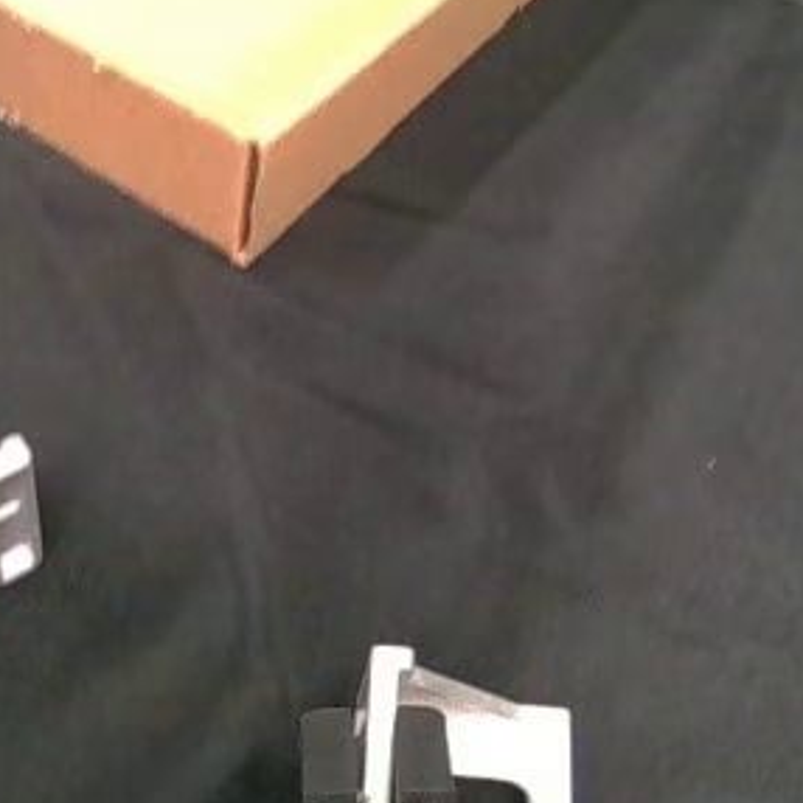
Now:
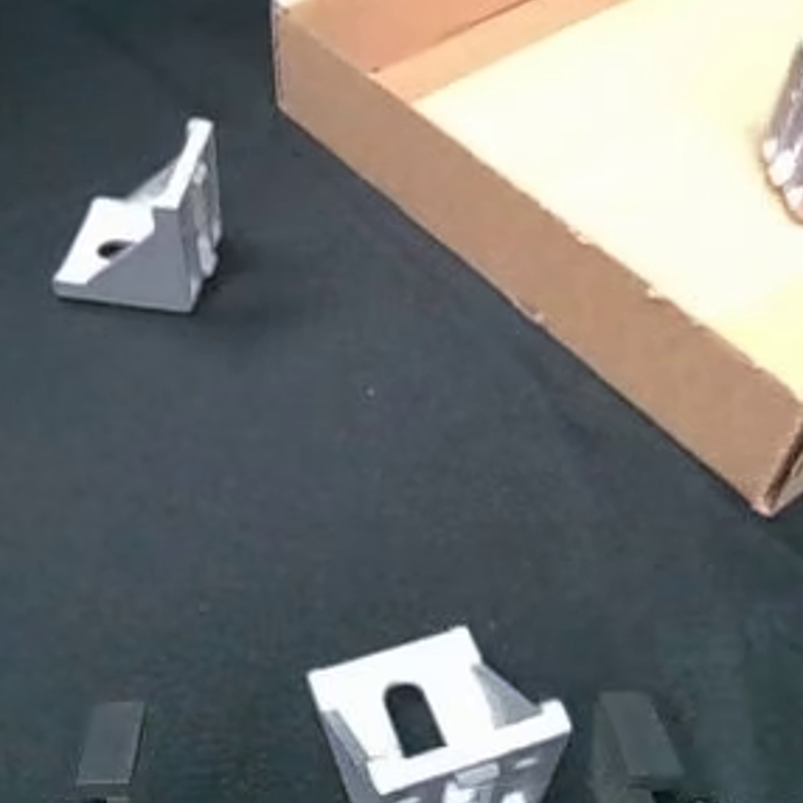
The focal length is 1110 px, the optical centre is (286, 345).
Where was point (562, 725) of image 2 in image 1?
[23, 457]
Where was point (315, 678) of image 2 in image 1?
out of view
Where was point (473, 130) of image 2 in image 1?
out of view
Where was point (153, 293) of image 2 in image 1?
out of view
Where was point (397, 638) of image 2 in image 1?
out of view
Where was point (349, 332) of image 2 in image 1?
out of view
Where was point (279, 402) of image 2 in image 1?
out of view
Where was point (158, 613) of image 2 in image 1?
out of view
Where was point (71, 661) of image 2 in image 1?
out of view
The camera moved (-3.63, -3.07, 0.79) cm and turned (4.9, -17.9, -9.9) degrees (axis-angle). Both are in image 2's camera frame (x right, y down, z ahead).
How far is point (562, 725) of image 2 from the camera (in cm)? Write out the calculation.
Match in image 1: (23, 457)
Lens distortion: small
With the camera's turn undone = (23, 457) rotated by (-4.9, 17.9, 9.9) degrees = (349, 533)
Disparity in x = 349 − 562 = -213 px
Pixels from centre = 349 − 286 = 63 px
Depth = (focal length × move right − pixels from centre × move ahead) / disparity = (1110 × (-3.63) − 63 × 0.79) / (-213) = (-4029.3 − 49.77) / (-213) = -4079.07 / (-213) = 19.2 cm
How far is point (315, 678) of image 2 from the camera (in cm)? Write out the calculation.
Match in image 1: out of view, so can't triangulate
Depth by eye ≈ 22.8 cm
